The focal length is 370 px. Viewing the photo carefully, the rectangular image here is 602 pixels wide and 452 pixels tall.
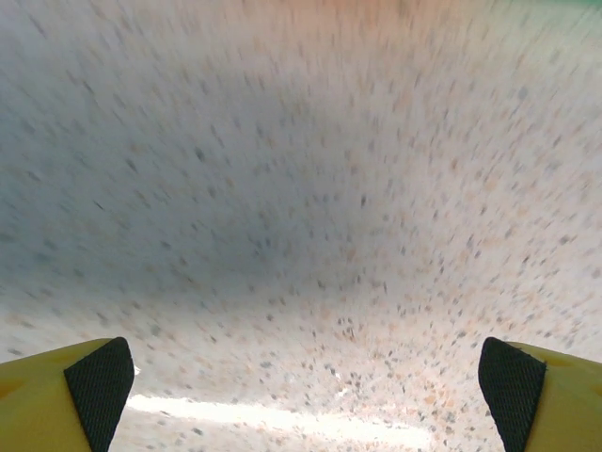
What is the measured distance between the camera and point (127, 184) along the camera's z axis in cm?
14.9

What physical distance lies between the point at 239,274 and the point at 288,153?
5.6 cm

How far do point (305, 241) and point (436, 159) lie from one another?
0.238ft

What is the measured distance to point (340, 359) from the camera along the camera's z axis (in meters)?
0.160

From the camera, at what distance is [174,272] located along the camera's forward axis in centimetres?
15.0

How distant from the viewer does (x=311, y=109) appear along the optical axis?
16.1 cm

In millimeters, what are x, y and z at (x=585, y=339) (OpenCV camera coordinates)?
(140, 56, 179)

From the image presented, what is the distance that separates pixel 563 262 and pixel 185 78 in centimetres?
19.6

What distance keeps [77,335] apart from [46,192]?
58 millimetres

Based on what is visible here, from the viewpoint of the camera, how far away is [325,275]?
16.0 cm

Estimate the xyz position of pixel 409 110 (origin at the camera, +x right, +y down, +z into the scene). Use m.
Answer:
(0.050, -0.053, 0.168)

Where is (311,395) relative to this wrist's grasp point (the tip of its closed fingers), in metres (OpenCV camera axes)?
(0.003, 0.039, 0.064)

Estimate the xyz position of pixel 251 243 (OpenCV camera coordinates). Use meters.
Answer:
(-0.021, 0.008, 0.156)

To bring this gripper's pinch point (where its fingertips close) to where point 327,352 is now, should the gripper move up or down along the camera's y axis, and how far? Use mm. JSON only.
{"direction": "down", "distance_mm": 21}

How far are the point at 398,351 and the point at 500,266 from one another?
0.210 feet

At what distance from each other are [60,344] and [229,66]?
0.434 feet

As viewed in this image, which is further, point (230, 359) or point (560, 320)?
point (560, 320)

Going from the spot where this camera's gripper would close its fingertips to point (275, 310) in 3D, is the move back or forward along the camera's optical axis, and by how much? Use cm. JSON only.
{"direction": "forward", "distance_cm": 6.3}

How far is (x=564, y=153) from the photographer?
180 mm

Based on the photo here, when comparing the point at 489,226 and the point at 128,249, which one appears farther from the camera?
the point at 489,226

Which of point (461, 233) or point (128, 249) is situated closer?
point (128, 249)

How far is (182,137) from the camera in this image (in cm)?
15.2

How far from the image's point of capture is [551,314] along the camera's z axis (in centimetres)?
17.6

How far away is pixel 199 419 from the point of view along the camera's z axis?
15.0 cm

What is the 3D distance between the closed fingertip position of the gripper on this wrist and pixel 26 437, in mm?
57
